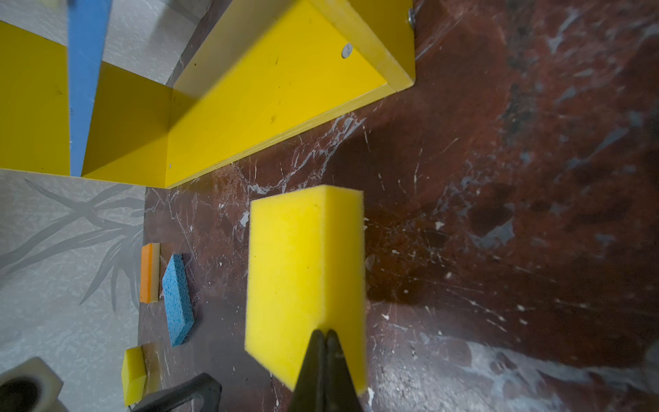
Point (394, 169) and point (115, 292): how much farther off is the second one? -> 48.2 centimetres
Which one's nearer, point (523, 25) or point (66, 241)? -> point (523, 25)
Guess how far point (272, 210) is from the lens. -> 13.0 centimetres
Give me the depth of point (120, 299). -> 63.3 centimetres
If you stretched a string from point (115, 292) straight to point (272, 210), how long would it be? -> 75.7 centimetres
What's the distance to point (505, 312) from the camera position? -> 10.5 centimetres
